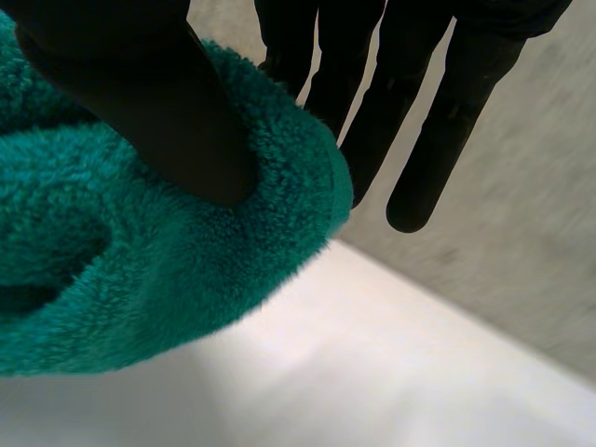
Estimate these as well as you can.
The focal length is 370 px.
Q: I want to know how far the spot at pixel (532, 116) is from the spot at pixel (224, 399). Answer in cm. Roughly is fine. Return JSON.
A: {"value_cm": 55}
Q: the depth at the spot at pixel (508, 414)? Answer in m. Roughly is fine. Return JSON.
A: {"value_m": 0.34}
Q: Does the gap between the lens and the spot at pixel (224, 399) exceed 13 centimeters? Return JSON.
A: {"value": true}
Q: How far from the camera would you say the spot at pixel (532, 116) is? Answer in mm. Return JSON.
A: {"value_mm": 522}
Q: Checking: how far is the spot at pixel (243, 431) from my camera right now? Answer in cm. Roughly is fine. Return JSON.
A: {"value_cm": 24}
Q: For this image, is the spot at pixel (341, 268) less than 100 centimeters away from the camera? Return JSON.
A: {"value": true}
